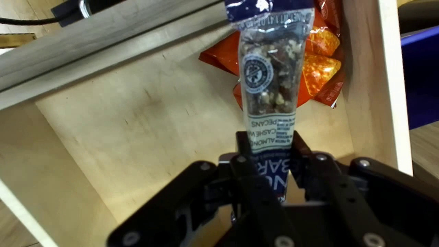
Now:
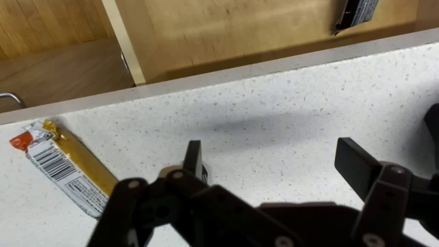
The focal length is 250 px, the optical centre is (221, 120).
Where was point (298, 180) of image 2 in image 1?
out of view
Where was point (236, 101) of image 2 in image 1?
out of view
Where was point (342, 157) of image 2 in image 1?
on the gripper
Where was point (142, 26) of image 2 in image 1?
[82, 212]
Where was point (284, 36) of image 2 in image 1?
hidden
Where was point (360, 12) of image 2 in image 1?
hidden
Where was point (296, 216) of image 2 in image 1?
on the gripper
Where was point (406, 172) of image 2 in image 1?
on the gripper
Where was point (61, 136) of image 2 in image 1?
out of view
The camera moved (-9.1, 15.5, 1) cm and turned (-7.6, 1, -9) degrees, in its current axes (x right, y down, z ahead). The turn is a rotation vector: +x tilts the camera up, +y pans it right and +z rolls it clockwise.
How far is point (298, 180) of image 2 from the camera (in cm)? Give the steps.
Same point in image 1: out of view, so can't triangulate
Estimated depth ≈ 26.6 cm
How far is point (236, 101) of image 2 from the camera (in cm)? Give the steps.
Same point in image 1: out of view, so can't triangulate
Estimated depth ≈ 22.1 cm
